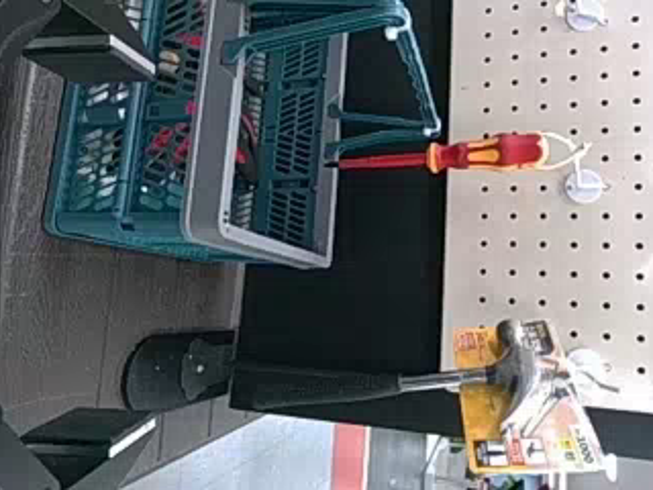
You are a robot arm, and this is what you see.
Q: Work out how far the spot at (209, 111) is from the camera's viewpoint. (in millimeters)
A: 306 mm
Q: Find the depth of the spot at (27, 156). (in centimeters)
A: 33.7 cm
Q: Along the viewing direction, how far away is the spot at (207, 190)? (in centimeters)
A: 29.6 cm
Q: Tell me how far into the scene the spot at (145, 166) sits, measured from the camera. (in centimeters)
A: 34.8 cm
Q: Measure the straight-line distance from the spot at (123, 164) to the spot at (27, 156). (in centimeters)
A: 6.9 cm
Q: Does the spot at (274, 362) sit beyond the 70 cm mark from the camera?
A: no
